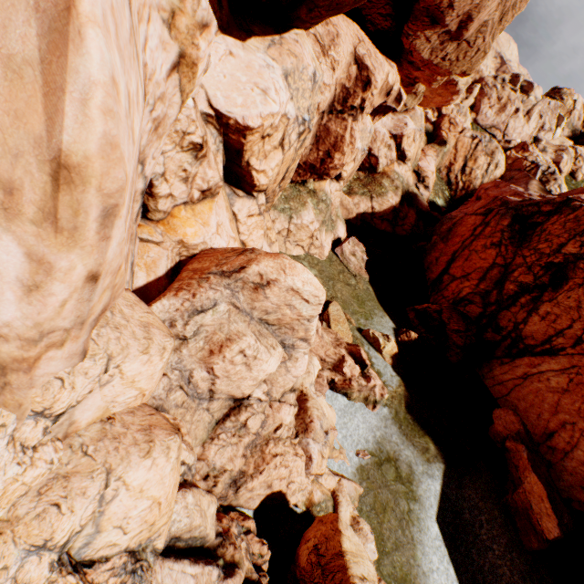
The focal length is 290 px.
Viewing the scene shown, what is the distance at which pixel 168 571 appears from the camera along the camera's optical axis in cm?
438

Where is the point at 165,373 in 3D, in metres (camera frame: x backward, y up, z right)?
(-7.34, -2.05, -3.18)

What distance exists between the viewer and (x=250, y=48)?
982 cm

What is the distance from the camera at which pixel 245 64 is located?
31.0 ft

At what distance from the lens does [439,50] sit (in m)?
20.0

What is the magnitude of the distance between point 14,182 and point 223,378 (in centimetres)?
668

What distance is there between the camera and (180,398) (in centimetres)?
744

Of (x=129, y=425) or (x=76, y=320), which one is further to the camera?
(x=129, y=425)

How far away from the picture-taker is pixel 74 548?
3.42 m

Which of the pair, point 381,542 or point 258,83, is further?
point 381,542

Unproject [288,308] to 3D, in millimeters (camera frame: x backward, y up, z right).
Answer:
(-8930, -516, -98)

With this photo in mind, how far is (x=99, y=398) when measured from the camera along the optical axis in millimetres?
3701

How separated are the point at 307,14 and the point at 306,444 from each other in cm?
1541

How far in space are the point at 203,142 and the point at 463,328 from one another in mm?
19187

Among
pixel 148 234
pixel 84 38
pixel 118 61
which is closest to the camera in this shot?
pixel 84 38

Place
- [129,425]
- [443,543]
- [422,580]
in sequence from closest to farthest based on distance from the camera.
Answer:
[129,425]
[422,580]
[443,543]

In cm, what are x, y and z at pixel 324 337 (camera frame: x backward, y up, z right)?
(-1408, -218, 156)

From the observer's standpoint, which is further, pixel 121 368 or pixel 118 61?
pixel 121 368

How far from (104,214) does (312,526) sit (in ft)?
32.2

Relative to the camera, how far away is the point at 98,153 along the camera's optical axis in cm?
235

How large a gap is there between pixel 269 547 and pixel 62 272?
9.53 metres

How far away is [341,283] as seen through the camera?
67.8 feet

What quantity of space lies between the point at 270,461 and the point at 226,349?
403 cm
